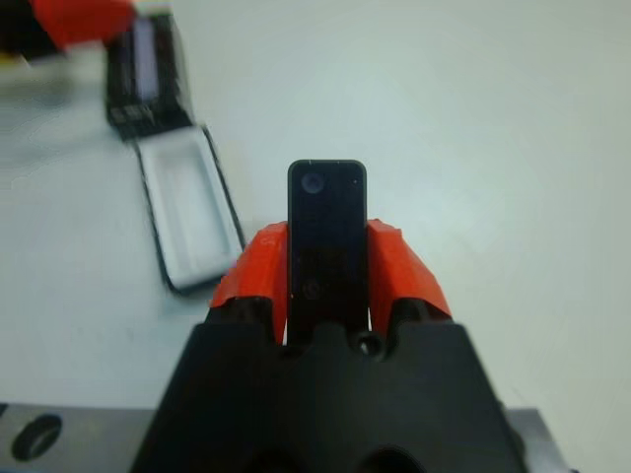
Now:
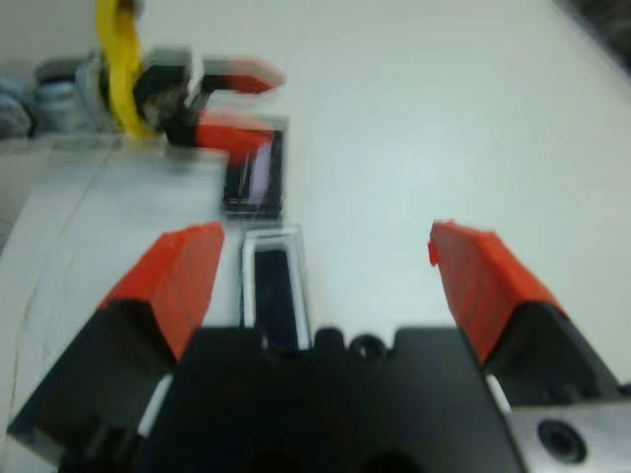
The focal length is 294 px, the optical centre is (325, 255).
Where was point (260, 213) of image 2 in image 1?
[157, 122]
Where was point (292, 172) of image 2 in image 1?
[195, 75]
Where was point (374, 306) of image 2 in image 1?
hidden
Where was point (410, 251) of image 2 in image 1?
[349, 139]
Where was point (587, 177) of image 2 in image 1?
[539, 27]
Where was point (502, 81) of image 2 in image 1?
out of view
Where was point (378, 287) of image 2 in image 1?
hidden
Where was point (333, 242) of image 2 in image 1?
[258, 146]
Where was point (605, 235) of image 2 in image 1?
[565, 84]
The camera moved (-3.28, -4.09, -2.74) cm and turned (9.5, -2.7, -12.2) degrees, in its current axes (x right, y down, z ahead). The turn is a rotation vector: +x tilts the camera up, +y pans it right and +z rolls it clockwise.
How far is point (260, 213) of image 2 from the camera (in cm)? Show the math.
In image 1: (157, 122)
Lens distortion: small
Without the rotation = (157, 122) rotated by (-9.5, 2.7, 12.2) degrees = (209, 151)
Parallax in y = 151 − 213 = -62 px
Pixels from centre = 151 − 255 = -104 px
Depth = (focal length × move down − pixels from centre × move ahead) / parallax = (294 × (-4.09) − (-104) × (-2.74)) / (-62) = (-1202.46 − 284.96) / (-62) = -1487.42 / (-62) = 24.0 cm
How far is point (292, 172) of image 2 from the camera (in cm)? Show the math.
In image 1: (195, 75)
Lens distortion: small
Without the rotation = (195, 75) rotated by (-9.5, 2.7, 12.2) degrees = (253, 119)
Parallax in y = 119 − 172 = -53 px
Pixels from centre = 119 − 255 = -136 px
Depth = (focal length × move down − pixels from centre × move ahead) / parallax = (294 × (-4.09) − (-136) × (-2.74)) / (-53) = (-1202.46 − 372.64) / (-53) = -1575.1 / (-53) = 29.7 cm
